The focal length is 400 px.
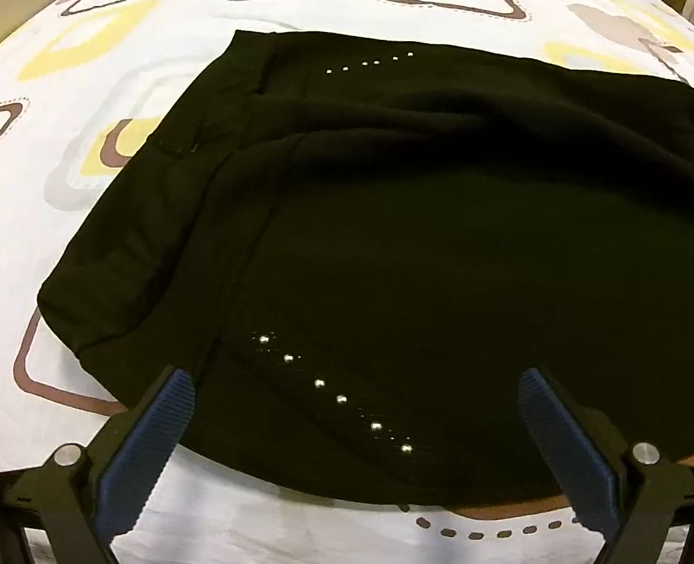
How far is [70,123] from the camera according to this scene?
303mm

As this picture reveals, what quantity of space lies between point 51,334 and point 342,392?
0.172 metres

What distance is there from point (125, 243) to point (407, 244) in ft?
0.501

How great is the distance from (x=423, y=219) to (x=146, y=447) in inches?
6.91

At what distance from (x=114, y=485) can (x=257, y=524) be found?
0.321ft

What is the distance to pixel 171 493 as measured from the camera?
14.6 cm

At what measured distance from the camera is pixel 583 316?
18.2 centimetres

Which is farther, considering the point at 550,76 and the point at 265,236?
the point at 550,76

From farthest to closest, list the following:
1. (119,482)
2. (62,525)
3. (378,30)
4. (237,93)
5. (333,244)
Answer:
(378,30)
(237,93)
(333,244)
(119,482)
(62,525)

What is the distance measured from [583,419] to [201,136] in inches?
10.23

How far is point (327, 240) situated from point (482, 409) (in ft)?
0.367

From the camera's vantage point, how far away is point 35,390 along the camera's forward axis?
167 millimetres

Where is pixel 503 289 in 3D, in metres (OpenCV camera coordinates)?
(0.079, 0.005, 0.190)

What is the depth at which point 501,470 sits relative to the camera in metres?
0.147

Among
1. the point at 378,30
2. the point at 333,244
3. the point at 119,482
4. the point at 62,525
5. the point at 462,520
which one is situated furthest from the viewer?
the point at 378,30

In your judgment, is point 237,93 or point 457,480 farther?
point 237,93

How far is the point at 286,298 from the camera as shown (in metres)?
0.186

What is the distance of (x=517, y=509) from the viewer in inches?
5.54

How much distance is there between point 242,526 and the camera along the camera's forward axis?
13.9 centimetres

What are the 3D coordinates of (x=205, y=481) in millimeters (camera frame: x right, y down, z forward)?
(-61, 87, 150)

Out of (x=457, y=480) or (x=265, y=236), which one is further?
(x=265, y=236)

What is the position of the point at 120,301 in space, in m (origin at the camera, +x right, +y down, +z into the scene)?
(-0.111, 0.011, 0.174)

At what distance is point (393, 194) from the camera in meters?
0.221
